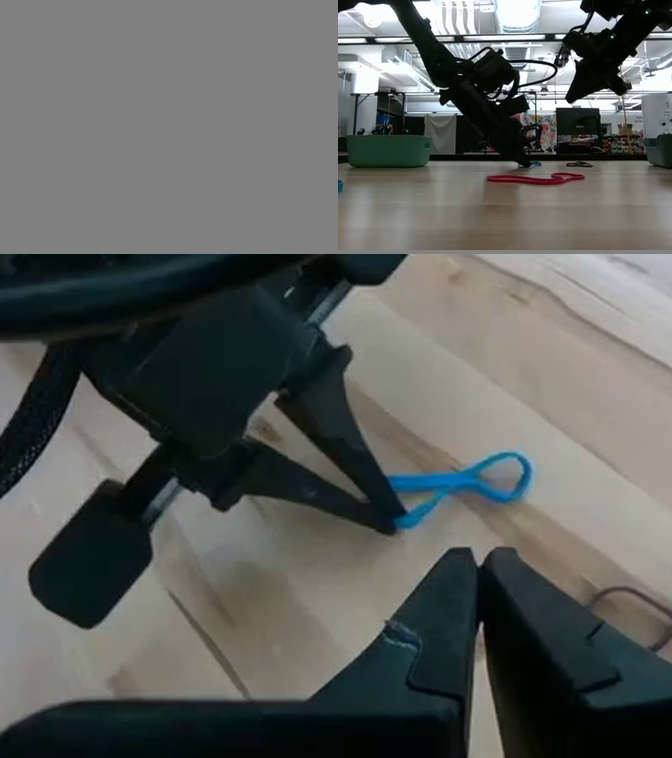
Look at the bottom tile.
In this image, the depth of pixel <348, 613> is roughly 25.3 centimetres.
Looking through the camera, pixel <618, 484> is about 23.3 centimetres away.
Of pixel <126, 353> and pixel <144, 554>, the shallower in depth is pixel <126, 353>.
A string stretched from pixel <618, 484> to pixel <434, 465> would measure 8.0 centimetres.
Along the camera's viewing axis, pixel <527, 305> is 28.1 centimetres out.
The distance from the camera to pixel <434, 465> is 26.5 centimetres.
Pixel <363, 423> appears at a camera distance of 28.7 centimetres.
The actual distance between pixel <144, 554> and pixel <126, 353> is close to 7.6 centimetres.
